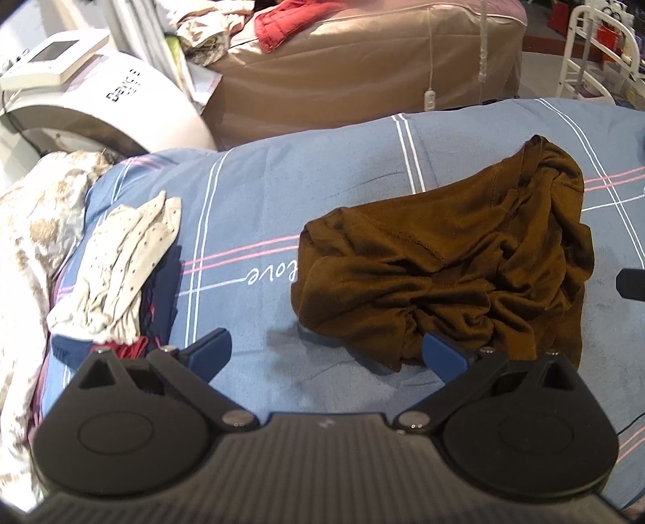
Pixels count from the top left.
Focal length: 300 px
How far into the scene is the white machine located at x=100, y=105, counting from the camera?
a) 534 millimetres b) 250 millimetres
a
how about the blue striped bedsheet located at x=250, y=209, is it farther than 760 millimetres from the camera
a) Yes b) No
b
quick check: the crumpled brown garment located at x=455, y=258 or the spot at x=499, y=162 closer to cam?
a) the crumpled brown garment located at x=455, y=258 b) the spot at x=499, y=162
a
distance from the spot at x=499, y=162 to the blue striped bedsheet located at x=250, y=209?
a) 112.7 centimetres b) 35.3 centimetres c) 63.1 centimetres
b
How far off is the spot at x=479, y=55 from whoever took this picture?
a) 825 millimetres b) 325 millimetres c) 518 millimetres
a
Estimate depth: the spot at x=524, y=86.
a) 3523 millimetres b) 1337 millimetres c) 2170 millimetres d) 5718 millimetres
b
